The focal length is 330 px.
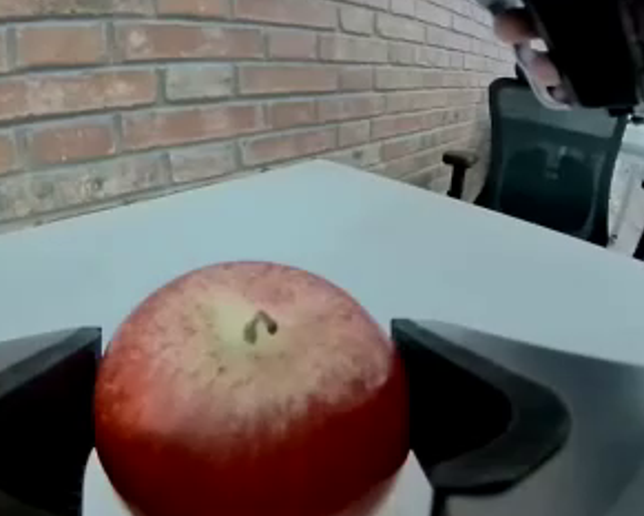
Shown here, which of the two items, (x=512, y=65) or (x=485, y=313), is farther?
(x=512, y=65)

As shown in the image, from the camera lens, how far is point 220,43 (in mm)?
384

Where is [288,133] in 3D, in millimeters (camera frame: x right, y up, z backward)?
(-53, 212, -546)

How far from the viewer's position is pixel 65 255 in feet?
0.925

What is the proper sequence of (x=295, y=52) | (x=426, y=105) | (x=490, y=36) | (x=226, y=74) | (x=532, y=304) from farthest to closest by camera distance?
1. (x=490, y=36)
2. (x=426, y=105)
3. (x=295, y=52)
4. (x=226, y=74)
5. (x=532, y=304)

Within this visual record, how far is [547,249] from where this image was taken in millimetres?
364

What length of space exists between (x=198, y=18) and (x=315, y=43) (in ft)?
0.760

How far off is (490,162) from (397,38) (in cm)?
67.1

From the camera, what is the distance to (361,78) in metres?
0.631

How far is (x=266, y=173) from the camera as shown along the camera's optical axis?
53.5 cm

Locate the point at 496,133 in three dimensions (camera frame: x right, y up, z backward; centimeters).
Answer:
(64.5, 41.5, -111.8)

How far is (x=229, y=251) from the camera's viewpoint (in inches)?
12.88

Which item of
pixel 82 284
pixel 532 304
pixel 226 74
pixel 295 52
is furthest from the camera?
pixel 295 52

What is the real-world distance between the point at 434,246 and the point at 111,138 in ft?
1.307

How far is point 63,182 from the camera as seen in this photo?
31.7cm

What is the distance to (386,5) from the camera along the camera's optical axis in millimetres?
600

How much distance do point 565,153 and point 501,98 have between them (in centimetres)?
30.2

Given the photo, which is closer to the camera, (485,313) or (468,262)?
(485,313)

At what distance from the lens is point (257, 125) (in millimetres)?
491

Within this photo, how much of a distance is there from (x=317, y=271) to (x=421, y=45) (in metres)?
0.753

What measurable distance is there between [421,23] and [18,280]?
956 millimetres

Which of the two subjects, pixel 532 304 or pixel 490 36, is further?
pixel 490 36

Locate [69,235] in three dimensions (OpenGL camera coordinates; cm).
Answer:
(-27.8, 1.3, -31.0)
